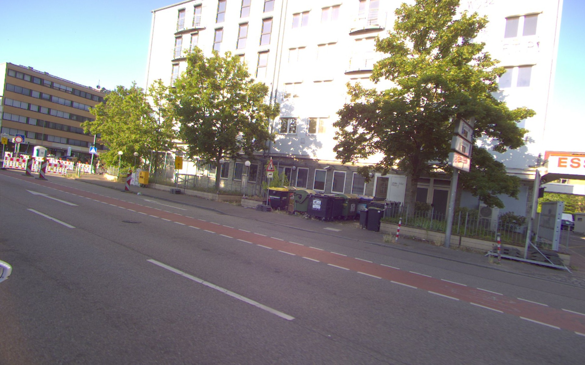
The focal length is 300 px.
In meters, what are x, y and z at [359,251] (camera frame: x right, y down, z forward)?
(1.98, 1.78, 9.12)

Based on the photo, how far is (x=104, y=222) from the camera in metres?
8.00

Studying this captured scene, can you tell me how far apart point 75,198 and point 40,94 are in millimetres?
72164

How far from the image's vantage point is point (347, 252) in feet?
28.8

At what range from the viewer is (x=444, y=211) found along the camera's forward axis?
726 inches

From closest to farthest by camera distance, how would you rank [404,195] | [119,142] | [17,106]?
[404,195] → [119,142] → [17,106]

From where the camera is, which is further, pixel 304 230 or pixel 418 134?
pixel 304 230

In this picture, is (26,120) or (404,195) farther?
(26,120)

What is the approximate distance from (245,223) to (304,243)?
393cm

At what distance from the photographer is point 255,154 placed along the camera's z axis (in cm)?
2565

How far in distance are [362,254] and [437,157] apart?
5726 mm

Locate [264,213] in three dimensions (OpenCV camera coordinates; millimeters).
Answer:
(-1624, 1215, 16540)

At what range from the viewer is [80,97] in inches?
2816

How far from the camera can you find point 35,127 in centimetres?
6457

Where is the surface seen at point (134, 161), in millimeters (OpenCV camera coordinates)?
(-15574, -2709, 29339)

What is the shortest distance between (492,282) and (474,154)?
9.05 m

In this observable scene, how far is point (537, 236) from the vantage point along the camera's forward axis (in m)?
13.3

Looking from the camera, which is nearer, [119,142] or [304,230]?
[304,230]

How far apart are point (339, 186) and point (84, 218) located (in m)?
18.8

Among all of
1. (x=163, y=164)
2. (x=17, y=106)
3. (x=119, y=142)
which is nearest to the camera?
(x=119, y=142)

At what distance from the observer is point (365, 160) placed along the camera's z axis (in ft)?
56.8

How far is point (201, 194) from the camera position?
2080cm

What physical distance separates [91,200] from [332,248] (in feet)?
33.9
